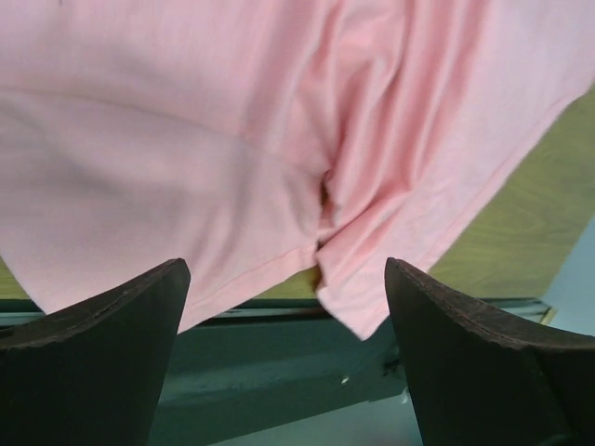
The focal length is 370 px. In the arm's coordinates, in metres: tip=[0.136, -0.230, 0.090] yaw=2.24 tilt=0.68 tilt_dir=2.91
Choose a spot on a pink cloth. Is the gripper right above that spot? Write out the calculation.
Pink cloth: pixel (172, 127)
Going straight down, the gripper lands at: (212, 199)
Gap right in the picture ≈ -0.016 m
Gap up in the picture ≈ 0.044 m
Picture right, in the arm's axes = (cos(yaw), sin(yaw)) = (cos(2.24), sin(2.24)) = (-0.620, 0.784)
Picture up, in the arm's axes = (-sin(yaw), cos(yaw)) = (-0.784, -0.620)
Move = gap right × picture right + gap up × picture up = -0.016 × (-0.620, 0.784) + 0.044 × (-0.784, -0.620) = (-0.025, -0.040) m
Target = tip + move = (0.136, -0.230) + (-0.025, -0.040) = (0.111, -0.270) m
Length of the move = √((-0.025)² + (-0.040)²) = 0.047 m
Lined up (within 0.02 m)? 0.047 ≥ 0.02, so no
